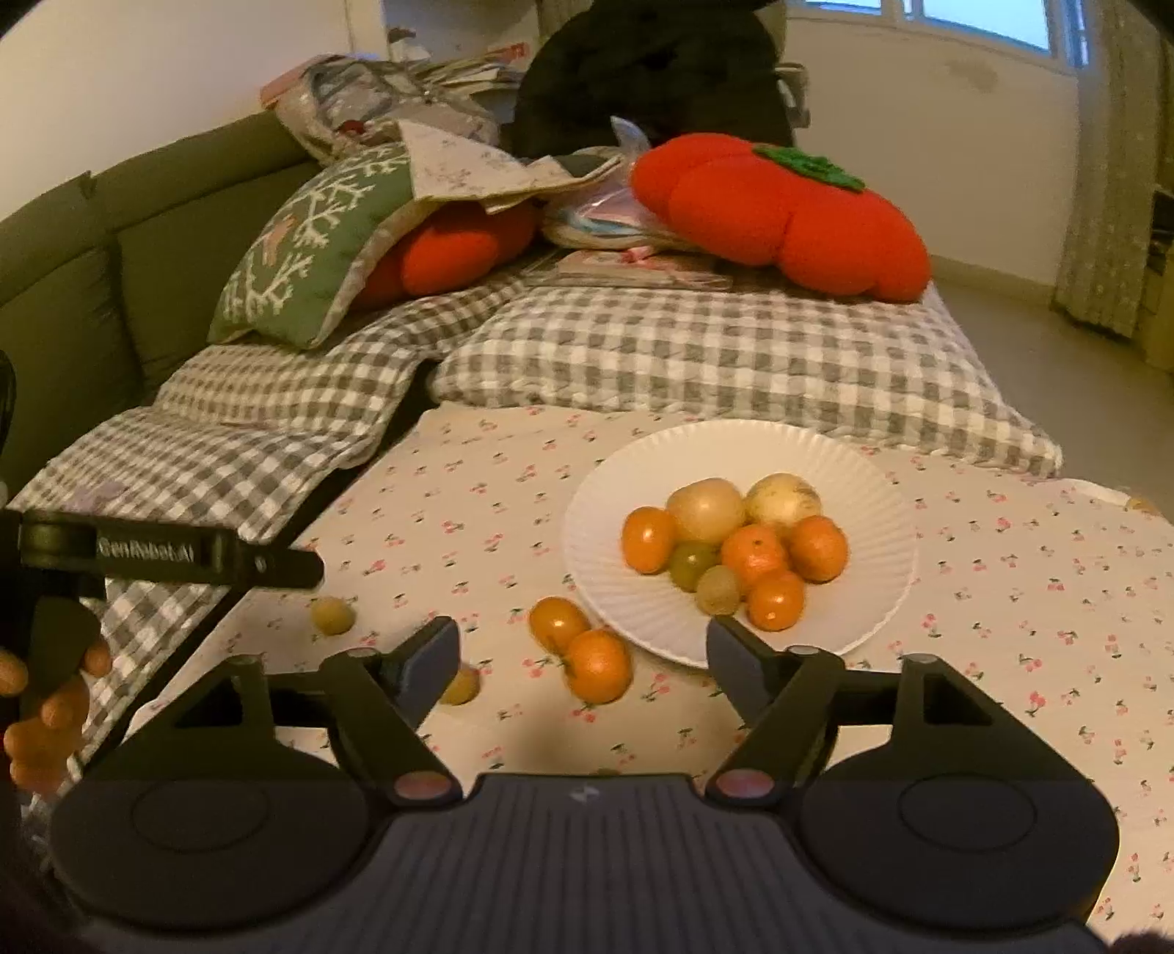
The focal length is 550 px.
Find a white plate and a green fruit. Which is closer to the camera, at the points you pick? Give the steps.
White plate: pixel (850, 607), depth ≈ 25.8 cm
Green fruit: pixel (690, 558), depth ≈ 29.7 cm
Depths: 25.8 < 29.7
Closer: white plate
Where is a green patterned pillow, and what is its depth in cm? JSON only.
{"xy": [291, 289], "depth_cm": 50.9}
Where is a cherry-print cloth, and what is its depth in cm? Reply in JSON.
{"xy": [1045, 588], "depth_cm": 27.3}
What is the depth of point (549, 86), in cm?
94.3
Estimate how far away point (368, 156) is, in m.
0.565
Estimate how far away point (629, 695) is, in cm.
27.7
